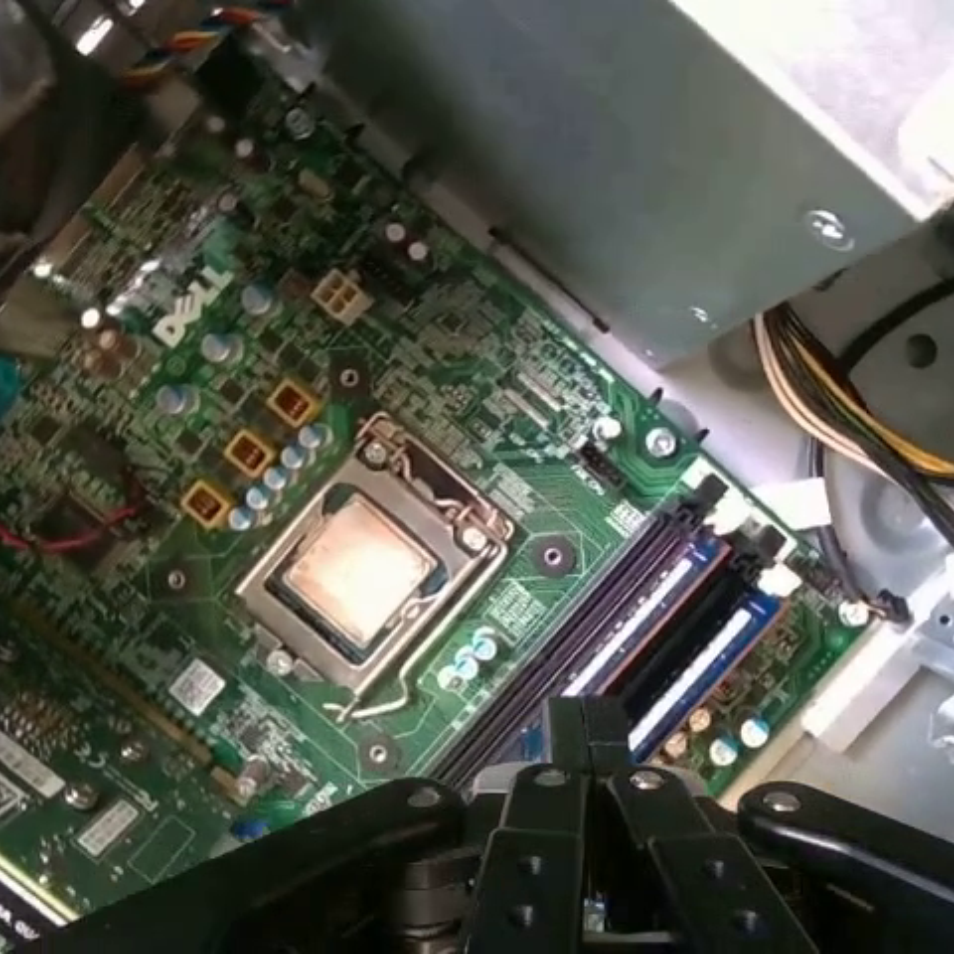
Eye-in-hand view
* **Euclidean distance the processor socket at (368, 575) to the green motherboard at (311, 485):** 1 in
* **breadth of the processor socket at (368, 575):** 3 in
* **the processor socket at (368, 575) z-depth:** 8 in
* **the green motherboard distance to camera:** 8 in
